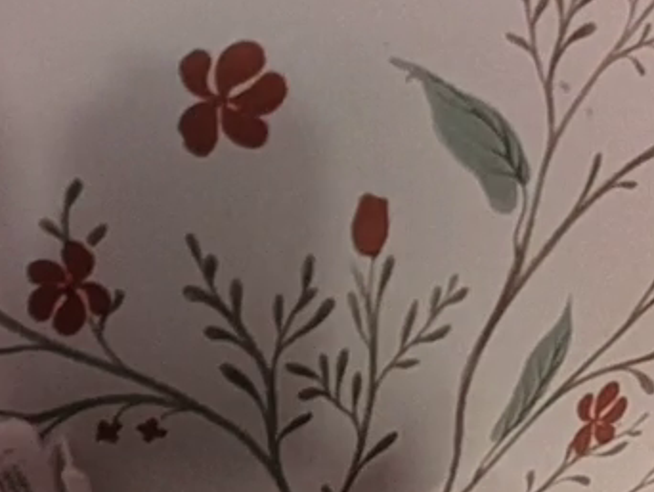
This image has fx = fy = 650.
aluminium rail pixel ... Not visible.
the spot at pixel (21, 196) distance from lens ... 8.4 cm.
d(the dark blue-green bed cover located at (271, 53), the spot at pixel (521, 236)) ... No dark blue-green bed cover in view.
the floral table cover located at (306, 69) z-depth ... 9.4 cm.
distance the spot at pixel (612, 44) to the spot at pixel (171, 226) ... 8.6 cm.
